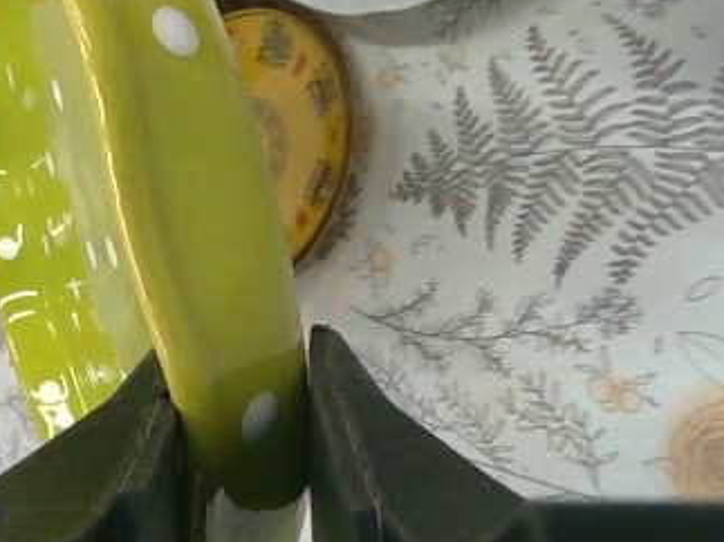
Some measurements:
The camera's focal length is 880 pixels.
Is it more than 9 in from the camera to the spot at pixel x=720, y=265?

Yes

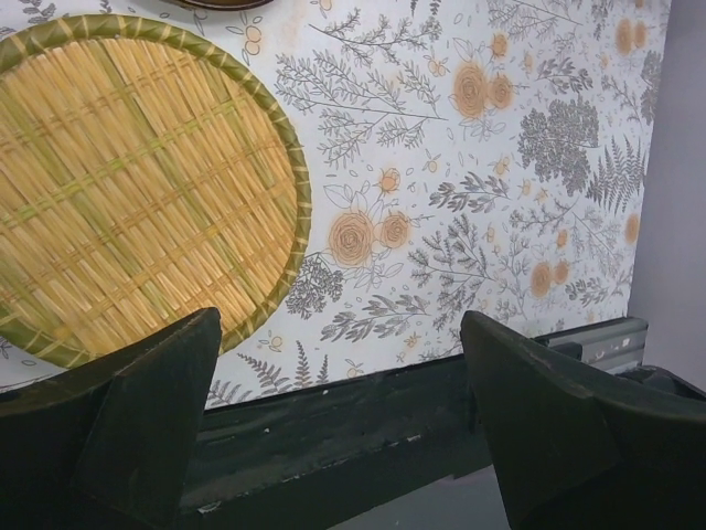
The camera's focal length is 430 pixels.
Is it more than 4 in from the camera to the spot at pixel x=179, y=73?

Yes

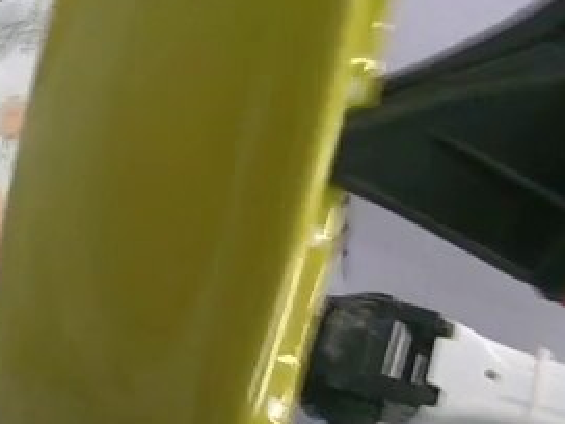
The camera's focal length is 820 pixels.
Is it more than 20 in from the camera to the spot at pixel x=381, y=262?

Yes

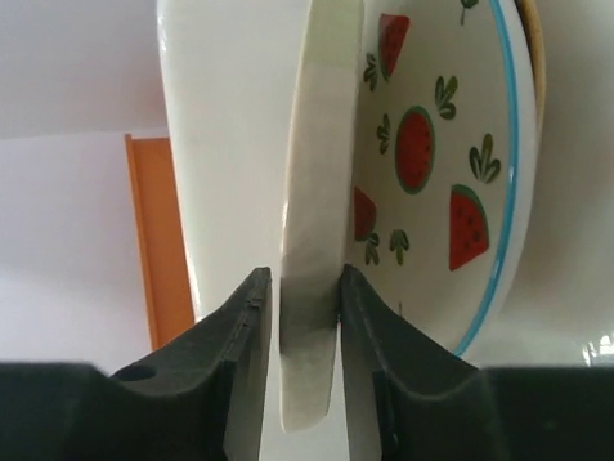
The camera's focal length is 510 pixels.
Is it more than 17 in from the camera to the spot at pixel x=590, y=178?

No

